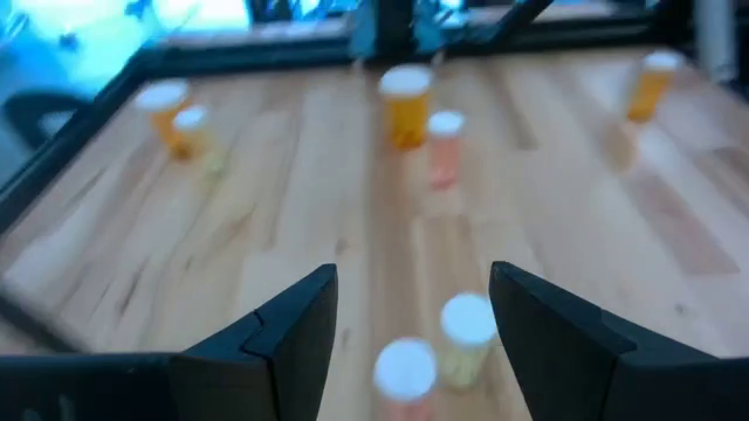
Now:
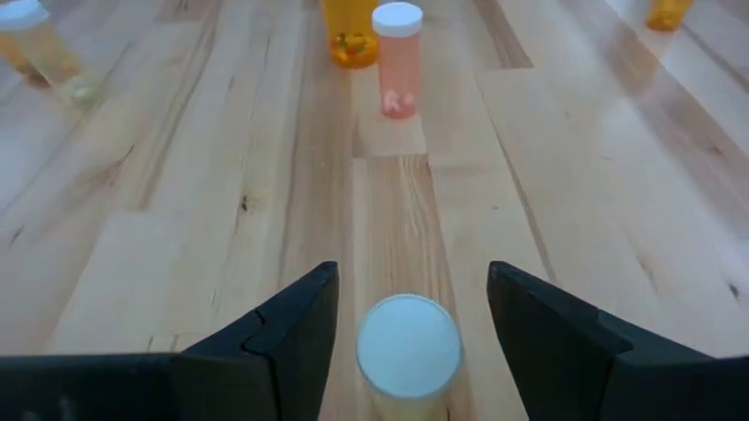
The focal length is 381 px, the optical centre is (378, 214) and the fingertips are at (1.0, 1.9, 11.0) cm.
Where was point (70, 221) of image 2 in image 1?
[222, 257]
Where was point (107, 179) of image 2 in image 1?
[242, 227]
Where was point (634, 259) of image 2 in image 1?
[613, 290]
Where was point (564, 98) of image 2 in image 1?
[565, 173]
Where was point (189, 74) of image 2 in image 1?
[287, 152]
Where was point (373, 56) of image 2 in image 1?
[422, 141]
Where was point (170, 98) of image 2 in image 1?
[276, 170]
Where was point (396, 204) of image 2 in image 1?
[446, 249]
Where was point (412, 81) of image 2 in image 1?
[454, 161]
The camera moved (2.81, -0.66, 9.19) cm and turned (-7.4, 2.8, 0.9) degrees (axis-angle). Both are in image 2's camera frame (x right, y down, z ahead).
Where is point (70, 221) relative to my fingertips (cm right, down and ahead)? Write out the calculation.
Match in image 1: (222, 257)
Lens distortion: small
Corrected for the turn = (222, 257) rotated by (7.4, -2.8, -0.9) degrees = (201, 211)
Disparity in x = 201 - 70 = 131 px
Pixels from centre = 201 - 378 = -177 px
Depth = (focal length * move right - pixels from centre * move ahead) / disparity = (381 * 2.81 - (-177) * 9.19) / 131 = (1070.61 - (-1626.63)) / 131 = 2697.24 / 131 = 20.6 cm
Right of the camera ≈ -16.9 cm
Down from the camera ≈ 0.4 cm
From the fingertips = (right, down, depth) - fingertips = (-16.9, 0.4, 20.6) - (1.0, 1.9, 11.0) = (-17.9, -1.5, 9.6) cm
Is that point where the fingertips would close? no
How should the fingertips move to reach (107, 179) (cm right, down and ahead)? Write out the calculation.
Match in image 1: (242, 227)
Lens distortion: small
Corrected for the turn = (242, 227) rotated by (7.4, -2.8, -0.9) degrees = (220, 180)
Disparity in x = 220 - 107 = 113 px
Pixels from centre = 220 - 378 = -158 px
Depth = (focal length * move right - pixels from centre * move ahead) / disparity = (381 * 2.81 - (-158) * 9.19) / 113 = (1070.61 - (-1452.02)) / 113 = 2522.63 / 113 = 22.3 cm
Right of the camera ≈ -16.1 cm
Down from the camera ≈ -2.1 cm
From the fingertips = (right, down, depth) - fingertips = (-16.1, -2.1, 22.3) - (1.0, 1.9, 11.0) = (-17.1, -4.0, 11.3) cm
Is that point where the fingertips would close? no
